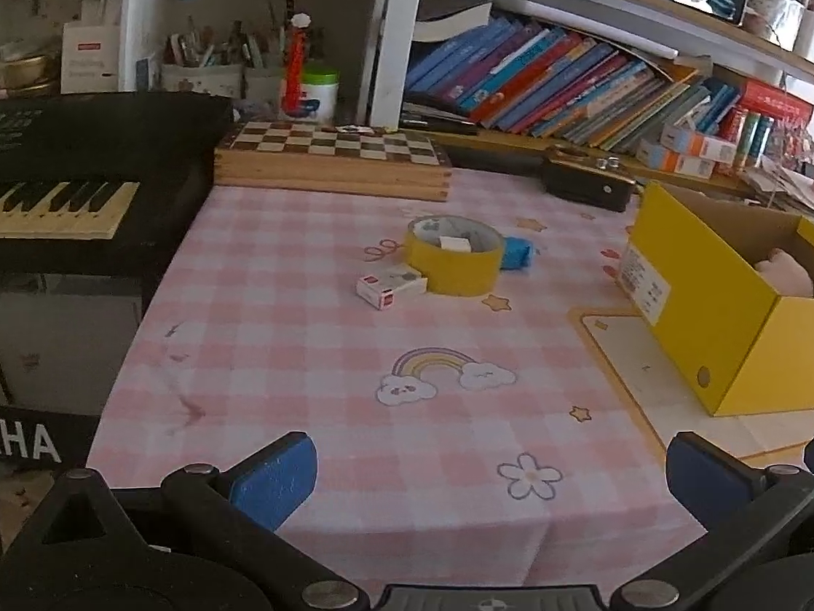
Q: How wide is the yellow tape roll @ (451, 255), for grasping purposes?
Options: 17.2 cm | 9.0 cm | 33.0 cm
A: 9.0 cm
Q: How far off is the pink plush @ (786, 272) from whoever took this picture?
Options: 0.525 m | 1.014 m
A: 0.525 m
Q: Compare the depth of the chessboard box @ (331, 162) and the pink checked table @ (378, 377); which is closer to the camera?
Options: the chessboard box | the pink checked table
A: the pink checked table
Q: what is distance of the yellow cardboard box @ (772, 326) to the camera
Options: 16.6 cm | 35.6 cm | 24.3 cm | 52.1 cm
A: 35.6 cm
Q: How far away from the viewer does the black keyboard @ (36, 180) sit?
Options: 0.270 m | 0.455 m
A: 0.455 m
